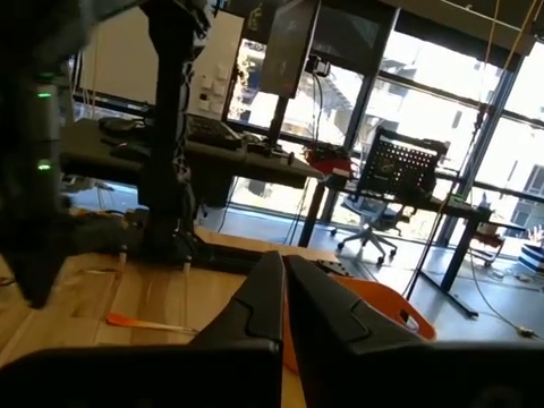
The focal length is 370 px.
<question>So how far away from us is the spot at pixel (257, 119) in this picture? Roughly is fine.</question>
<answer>approximately 339 centimetres</answer>
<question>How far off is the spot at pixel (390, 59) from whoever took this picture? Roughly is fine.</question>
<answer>approximately 355 centimetres</answer>
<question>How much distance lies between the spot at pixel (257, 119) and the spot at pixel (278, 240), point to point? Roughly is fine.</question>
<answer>approximately 114 centimetres</answer>
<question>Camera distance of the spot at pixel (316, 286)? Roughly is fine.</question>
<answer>approximately 8 centimetres</answer>
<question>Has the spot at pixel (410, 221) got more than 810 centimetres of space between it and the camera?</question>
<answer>nope</answer>
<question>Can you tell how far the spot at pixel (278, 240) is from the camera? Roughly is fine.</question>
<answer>approximately 313 centimetres</answer>
